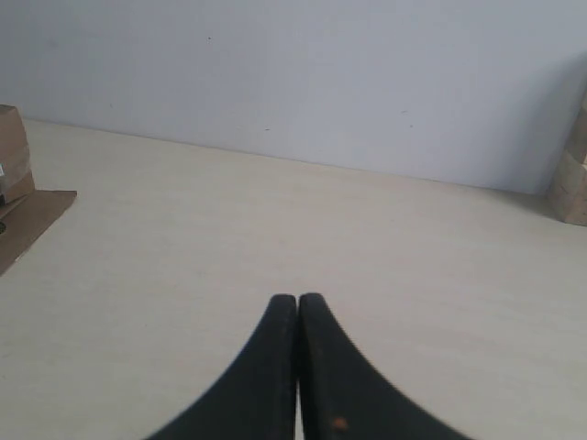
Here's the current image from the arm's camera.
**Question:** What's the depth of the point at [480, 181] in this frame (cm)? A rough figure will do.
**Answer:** I'd estimate 66cm.

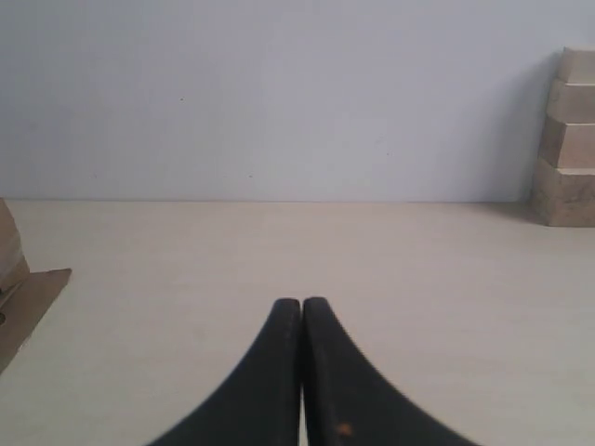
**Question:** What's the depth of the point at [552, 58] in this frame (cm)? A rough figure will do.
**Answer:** I'd estimate 59cm.

